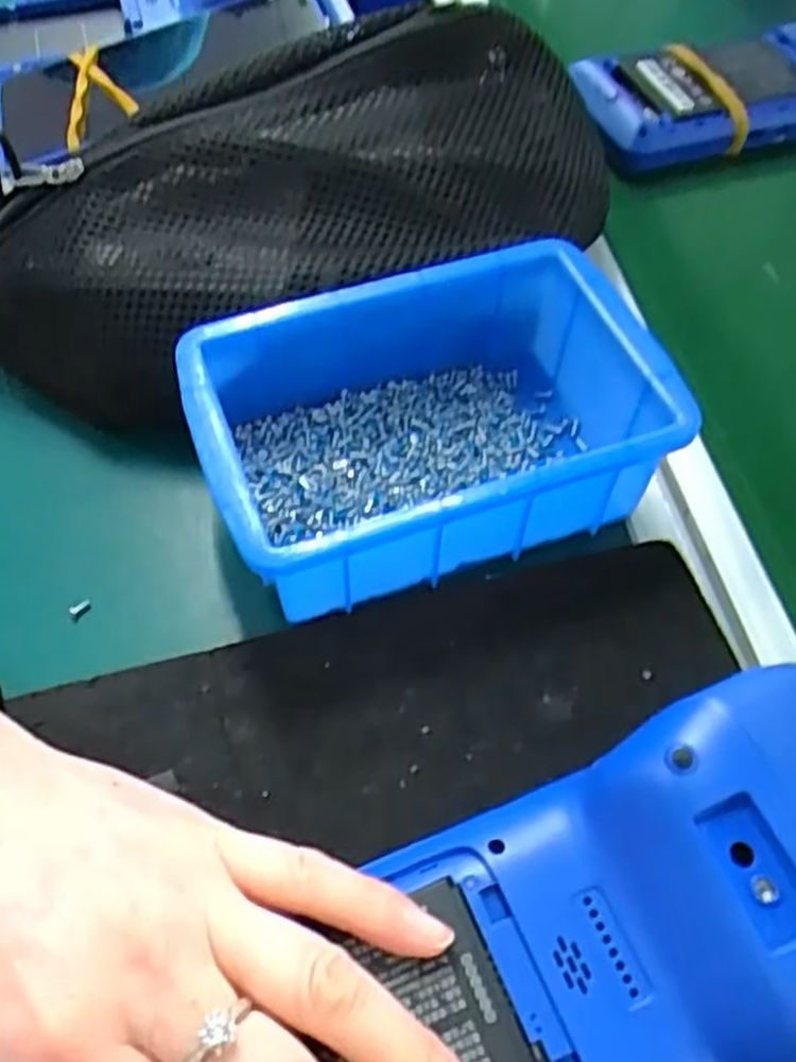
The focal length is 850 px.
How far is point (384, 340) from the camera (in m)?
0.260
